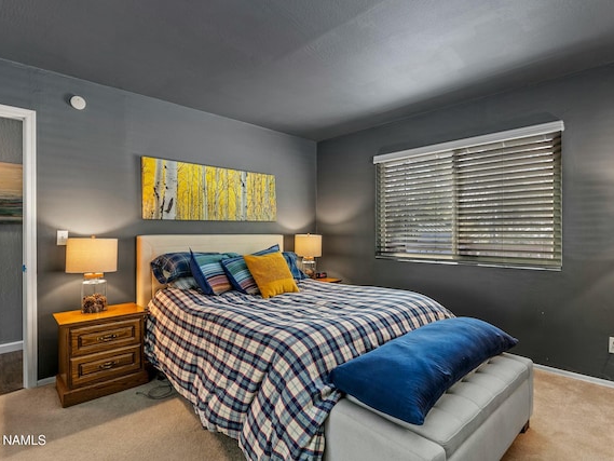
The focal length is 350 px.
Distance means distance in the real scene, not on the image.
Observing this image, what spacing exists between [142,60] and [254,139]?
5.62ft

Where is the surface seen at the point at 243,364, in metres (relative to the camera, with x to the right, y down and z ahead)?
(-0.35, 0.73, 1.89)

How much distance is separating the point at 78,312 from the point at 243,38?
7.96ft

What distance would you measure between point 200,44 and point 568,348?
12.0ft

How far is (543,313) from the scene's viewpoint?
2.99m

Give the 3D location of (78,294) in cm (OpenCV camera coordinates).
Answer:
(-193, 54, 293)

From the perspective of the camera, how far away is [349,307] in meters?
2.41

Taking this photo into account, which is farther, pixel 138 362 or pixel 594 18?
pixel 138 362

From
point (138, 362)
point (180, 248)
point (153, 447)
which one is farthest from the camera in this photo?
point (180, 248)

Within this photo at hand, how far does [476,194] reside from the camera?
3401mm

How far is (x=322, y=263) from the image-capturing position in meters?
4.80

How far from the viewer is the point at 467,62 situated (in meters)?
2.63

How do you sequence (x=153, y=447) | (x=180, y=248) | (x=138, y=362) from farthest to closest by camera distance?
(x=180, y=248) → (x=138, y=362) → (x=153, y=447)

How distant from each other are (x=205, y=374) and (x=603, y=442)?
2358 mm

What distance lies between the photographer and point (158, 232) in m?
3.40

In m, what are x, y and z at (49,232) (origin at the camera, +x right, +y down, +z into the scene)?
(-2.08, 0.02, 2.80)

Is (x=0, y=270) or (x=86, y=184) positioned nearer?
(x=86, y=184)

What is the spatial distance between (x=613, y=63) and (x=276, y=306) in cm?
315

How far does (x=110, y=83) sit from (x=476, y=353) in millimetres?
3437

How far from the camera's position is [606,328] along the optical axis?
2.70 meters

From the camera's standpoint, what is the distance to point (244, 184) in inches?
159

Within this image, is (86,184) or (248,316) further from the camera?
(86,184)

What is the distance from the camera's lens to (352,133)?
14.7 feet
